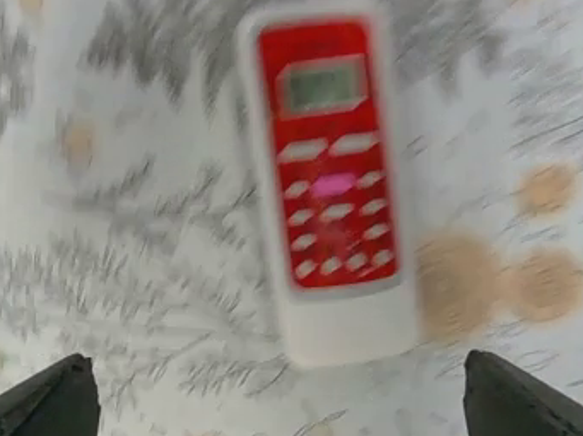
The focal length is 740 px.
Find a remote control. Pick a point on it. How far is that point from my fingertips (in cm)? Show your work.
Where the fingertips would meet: at (279, 371), depth: about 14.9 cm
Remote control: at (315, 45), depth: about 26.1 cm
Forward = object depth - fingertip depth = 26.1 - 14.9 = 11.2 cm
Right of the fingertips: about 1.2 cm
Down from the fingertips: about -10.1 cm
Total distance = sqrt(forward^2 + right^2 + down^2) = sqrt(11.2^2 + 1.2^2 + (-10.1)^2) = 15.1 cm
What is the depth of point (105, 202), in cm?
28.1
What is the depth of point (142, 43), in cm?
27.3
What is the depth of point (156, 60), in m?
0.274
